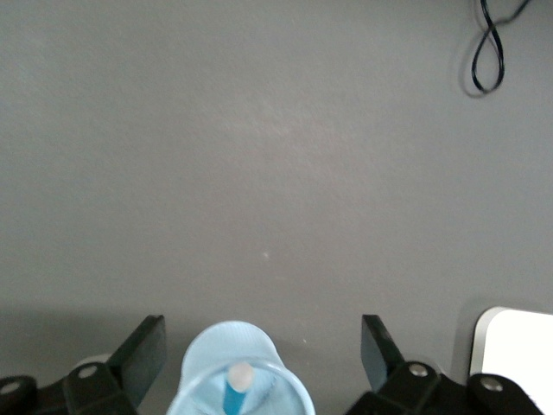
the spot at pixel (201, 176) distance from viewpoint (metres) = 0.283
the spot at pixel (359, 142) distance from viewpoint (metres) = 0.315
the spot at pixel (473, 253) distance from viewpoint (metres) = 0.340
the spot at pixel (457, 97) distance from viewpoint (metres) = 0.339
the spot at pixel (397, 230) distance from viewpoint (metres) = 0.322
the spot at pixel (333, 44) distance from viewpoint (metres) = 0.311
